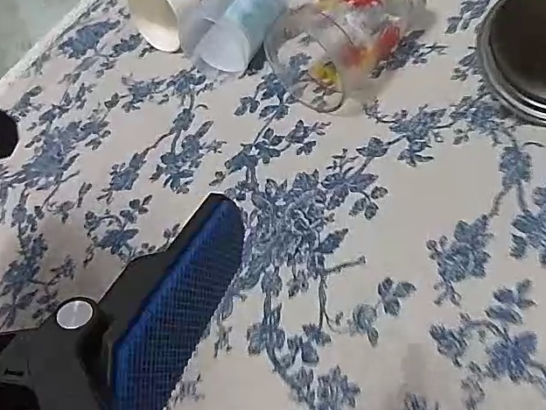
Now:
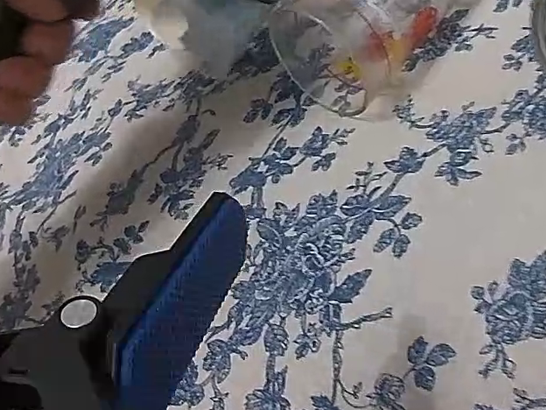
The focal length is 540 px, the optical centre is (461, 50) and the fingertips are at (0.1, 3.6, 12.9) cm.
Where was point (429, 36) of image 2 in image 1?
[391, 50]
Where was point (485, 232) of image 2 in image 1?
[437, 201]
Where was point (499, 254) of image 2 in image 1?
[447, 215]
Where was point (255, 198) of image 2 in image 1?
[249, 175]
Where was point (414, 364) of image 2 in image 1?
[383, 296]
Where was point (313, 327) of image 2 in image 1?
[301, 273]
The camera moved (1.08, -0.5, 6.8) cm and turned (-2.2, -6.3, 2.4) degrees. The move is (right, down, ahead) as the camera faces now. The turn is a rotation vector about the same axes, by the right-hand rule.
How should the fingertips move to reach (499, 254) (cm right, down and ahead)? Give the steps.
In image 1: (447, 215)
Lens distortion: small
Corrected for the turn = (447, 215) rotated by (2.2, 6.3, -2.4) degrees = (513, 192)
Parallax in y = 192 - 254 = -62 px
Pixels from centre = 192 - 50 = 142 px
Depth = (focal length * move down - pixels from centre * move ahead) / parallax = (540 * (-0.5) - 142 * 6.8) / (-62) = (-270 - 965.6) / (-62) = -1235.6 / (-62) = 19.9 cm
Right of the camera ≈ 1.5 cm
Down from the camera ≈ 7.9 cm
Offset = (right, down, depth) - fingertips = (1.5, 7.9, 19.9) - (0.1, 3.6, 12.9) = (1.4, 4.3, 7.0) cm
Between the fingers? no
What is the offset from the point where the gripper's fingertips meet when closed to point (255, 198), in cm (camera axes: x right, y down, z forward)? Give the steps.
In image 1: (249, 175)
Lens distortion: noticeable, but triangulation still works here
Corrected for the turn = (249, 175) rotated by (2.2, 6.3, -2.4) degrees = (321, 157)
Parallax in x = 321 - 255 = 66 px
Pixels from centre = 321 - 461 = -140 px
Depth = (focal length * move right - pixels from centre * move ahead) / parallax = (540 * 1.08 - (-140) * 6.8) / 66 = (583.2 - (-952)) / 66 = 1535.2 / 66 = 23.3 cm
Right of the camera ≈ -9.6 cm
Down from the camera ≈ 6.9 cm
Offset = (right, down, depth) - fingertips = (-9.6, 6.9, 23.3) - (0.1, 3.6, 12.9) = (-9.7, 3.3, 10.4) cm
Between the fingers? no
